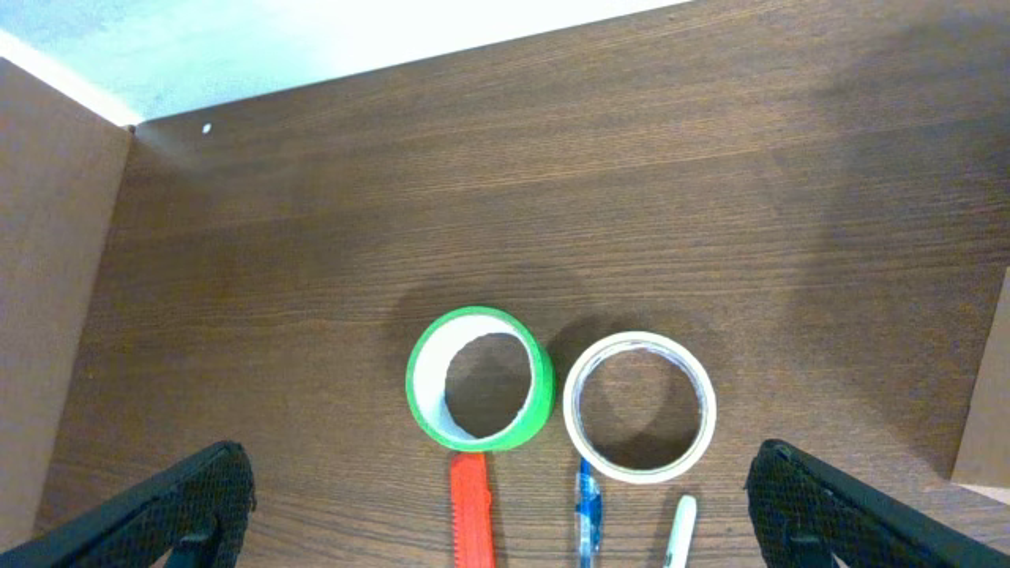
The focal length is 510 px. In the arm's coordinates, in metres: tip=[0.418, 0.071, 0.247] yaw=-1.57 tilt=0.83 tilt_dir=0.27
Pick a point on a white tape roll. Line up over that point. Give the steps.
White tape roll: at (633, 340)
Going straight down, the gripper lands at: (613, 466)
Error right in the picture ≈ 0.018 m
Error up in the picture ≈ 0.077 m
Picture right, in the arm's axes = (cos(yaw), sin(yaw)) = (cos(-1.57), sin(-1.57)) = (0.001, -1.000)
Picture up, in the arm's axes = (-sin(yaw), cos(yaw)) = (1.000, 0.001)
Move = error right × picture right + error up × picture up = 0.018 × (0.001, -1.000) + 0.077 × (1.000, 0.001) = (0.077, -0.018) m
New position = tip + move = (0.418, 0.071) + (0.077, -0.018) = (0.495, 0.053) m
Distance to move = √(0.077² + (-0.018)²) = 0.079 m
Lined up before the move (within 0.02 m)? 0.079 ≥ 0.02, so no
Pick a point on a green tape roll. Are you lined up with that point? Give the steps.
Green tape roll: at (471, 322)
Going straight down, the gripper lands at: (613, 466)
Error right in the picture ≈ -0.087 m
Error up in the picture ≈ 0.092 m
Picture right, in the arm's axes = (cos(yaw), sin(yaw)) = (cos(-1.57), sin(-1.57)) = (0.001, -1.000)
Picture up, in the arm's axes = (-sin(yaw), cos(yaw)) = (1.000, 0.001)
Move = error right × picture right + error up × picture up = -0.087 × (0.001, -1.000) + 0.092 × (1.000, 0.001) = (0.092, 0.087) m
New position = tip + move = (0.418, 0.071) + (0.092, 0.087) = (0.510, 0.158) m
Distance to move = √(0.092² + 0.087²) = 0.127 m
Lined up (within 0.02 m)? 0.127 ≥ 0.02, so no
